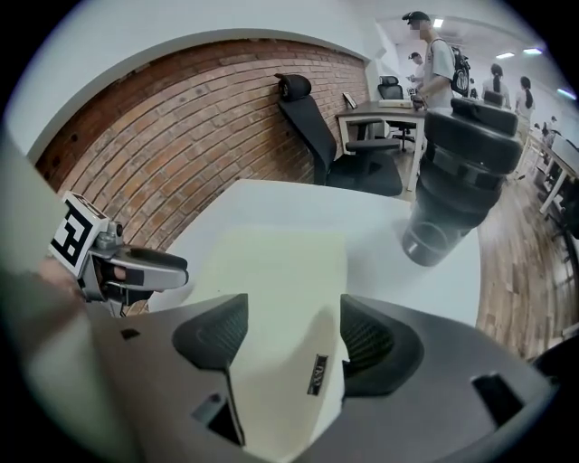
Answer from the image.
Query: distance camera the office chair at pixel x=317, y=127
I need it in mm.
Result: It's roughly 755 mm from the lens.
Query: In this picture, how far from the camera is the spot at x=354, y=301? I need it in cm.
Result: Roughly 7.9 cm from the viewpoint.
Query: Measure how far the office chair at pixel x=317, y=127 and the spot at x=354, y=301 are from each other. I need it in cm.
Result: roughly 98.9 cm
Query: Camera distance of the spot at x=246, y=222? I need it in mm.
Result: Its depth is about 359 mm.
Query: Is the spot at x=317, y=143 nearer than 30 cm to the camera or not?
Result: No
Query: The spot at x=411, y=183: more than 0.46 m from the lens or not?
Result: Yes
